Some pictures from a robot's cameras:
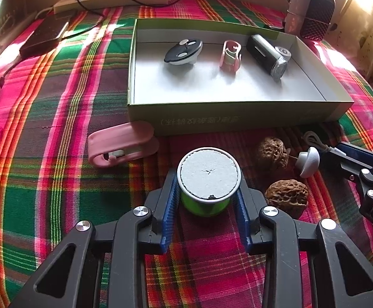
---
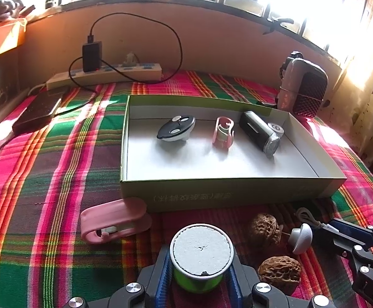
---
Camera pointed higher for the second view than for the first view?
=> Yes
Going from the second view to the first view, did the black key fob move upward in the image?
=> Yes
